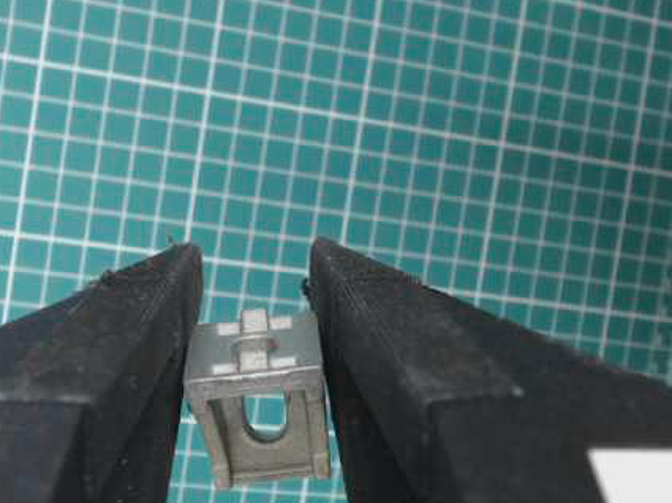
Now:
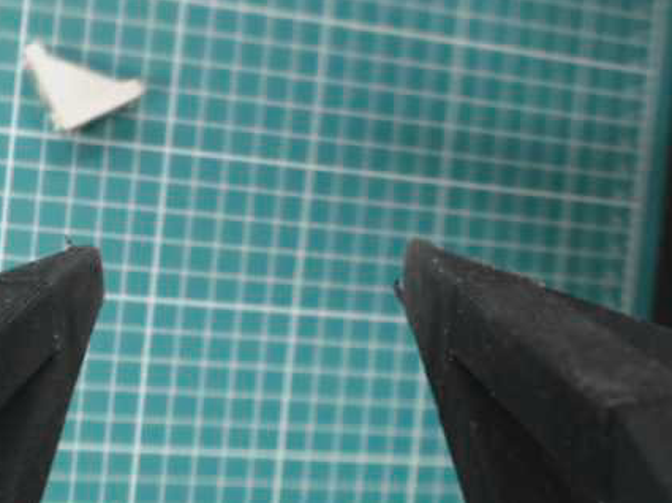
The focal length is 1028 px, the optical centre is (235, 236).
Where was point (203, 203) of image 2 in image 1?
[245, 154]
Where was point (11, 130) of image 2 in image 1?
[41, 62]
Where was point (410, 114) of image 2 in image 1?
[472, 70]
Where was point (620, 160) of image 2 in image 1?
out of view
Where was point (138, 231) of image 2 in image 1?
[173, 181]
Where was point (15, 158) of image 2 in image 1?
[43, 94]
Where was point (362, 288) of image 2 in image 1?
[409, 256]
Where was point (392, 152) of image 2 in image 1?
[451, 110]
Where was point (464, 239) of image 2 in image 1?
[520, 208]
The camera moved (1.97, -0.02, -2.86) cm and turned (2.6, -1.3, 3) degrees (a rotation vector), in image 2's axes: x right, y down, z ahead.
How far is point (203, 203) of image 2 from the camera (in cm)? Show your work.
Match in image 1: (245, 154)
Lens distortion: small
Corrected for the turn = (245, 154) rotated by (-2.6, 1.3, -3) degrees = (265, 200)
Shift in x = 265 - 203 = 62 px
Pixels from centre = 265 - 235 = 30 px
Depth = (focal length * move right - pixels from centre * move ahead) / shift = (1028 * 1.97 - 30 * (-2.86)) / 62 = (2025.16 - (-85.8)) / 62 = 2110.96 / 62 = 34.0 cm
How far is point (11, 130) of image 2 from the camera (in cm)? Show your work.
Match in image 1: (41, 62)
Lens distortion: small
Corrected for the turn = (41, 62) rotated by (-2.6, 1.3, -3) degrees = (59, 120)
Shift in x = 59 - 11 = 48 px
Pixels from centre = 59 - 235 = -176 px
Depth = (focal length * move right - pixels from centre * move ahead) / shift = (1028 * 1.97 - (-176) * (-2.86)) / 48 = (2025.16 - 503.36) / 48 = 1521.8 / 48 = 31.7 cm
